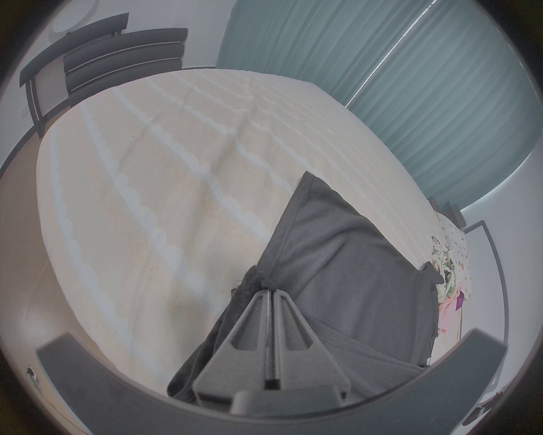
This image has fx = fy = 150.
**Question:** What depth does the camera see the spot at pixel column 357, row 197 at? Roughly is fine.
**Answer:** 0.27 metres

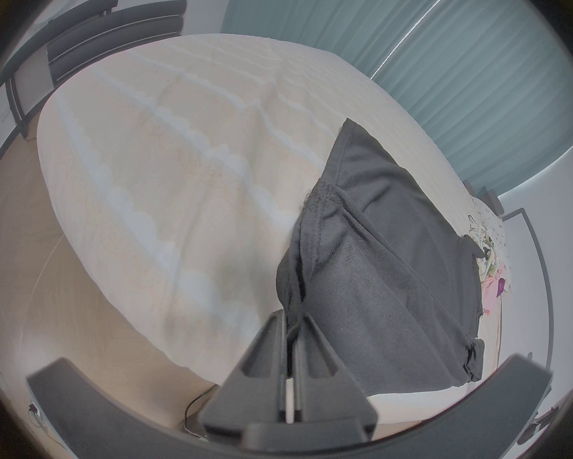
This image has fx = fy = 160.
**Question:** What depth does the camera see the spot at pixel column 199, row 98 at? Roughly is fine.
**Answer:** 0.13 metres

